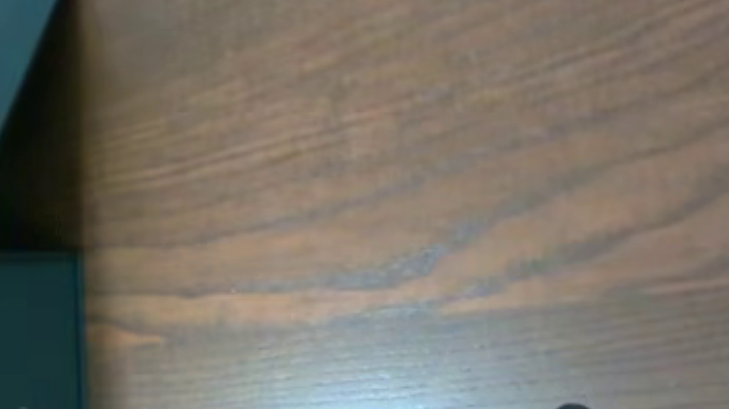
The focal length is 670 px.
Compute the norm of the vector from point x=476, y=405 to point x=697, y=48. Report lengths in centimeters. 15.3 cm
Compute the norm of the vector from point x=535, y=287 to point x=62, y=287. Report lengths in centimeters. 23.4 cm
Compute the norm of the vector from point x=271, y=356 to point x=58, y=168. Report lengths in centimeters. 16.6 cm
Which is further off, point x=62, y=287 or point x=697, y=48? point x=62, y=287
